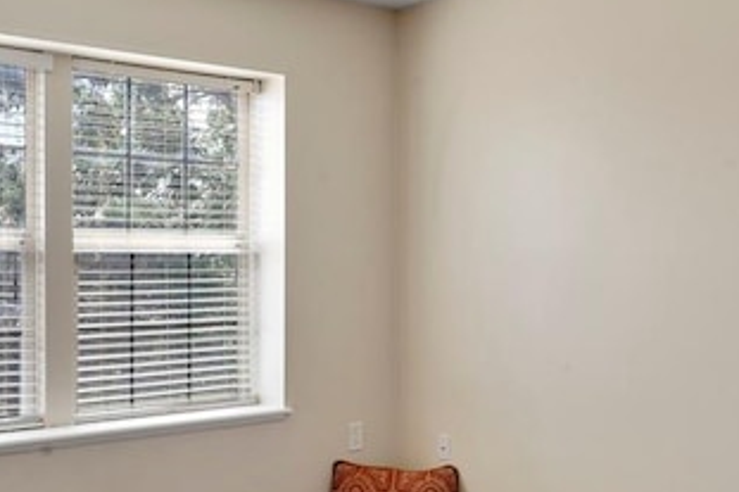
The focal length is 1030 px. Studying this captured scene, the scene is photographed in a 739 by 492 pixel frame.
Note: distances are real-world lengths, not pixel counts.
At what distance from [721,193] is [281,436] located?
6.99 feet

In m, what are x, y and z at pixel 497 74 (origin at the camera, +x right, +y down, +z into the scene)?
(0.56, -0.73, 4.44)

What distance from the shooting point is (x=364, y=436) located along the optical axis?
4.81 metres

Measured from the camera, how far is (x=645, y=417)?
3814 millimetres

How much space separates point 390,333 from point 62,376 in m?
1.58

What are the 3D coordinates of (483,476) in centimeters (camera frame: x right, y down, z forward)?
(51, 102, 448)

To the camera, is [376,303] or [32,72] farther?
[376,303]

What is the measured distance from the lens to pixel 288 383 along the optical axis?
455 cm

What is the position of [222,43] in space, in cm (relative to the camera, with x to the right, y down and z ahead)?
(-61, -84, 434)

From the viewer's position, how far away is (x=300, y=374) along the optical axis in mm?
4588

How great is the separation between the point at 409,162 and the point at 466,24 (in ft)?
2.26

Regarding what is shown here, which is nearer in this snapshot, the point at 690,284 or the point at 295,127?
the point at 690,284

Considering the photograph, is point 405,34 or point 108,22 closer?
point 108,22

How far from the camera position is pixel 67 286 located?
4002mm

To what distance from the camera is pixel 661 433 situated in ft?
12.3

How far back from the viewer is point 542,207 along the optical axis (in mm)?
4240

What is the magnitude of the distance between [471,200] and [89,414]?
185cm

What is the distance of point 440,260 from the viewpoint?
470cm

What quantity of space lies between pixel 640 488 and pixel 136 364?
208 centimetres

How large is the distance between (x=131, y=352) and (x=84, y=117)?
96 centimetres

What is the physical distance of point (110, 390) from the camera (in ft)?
13.7
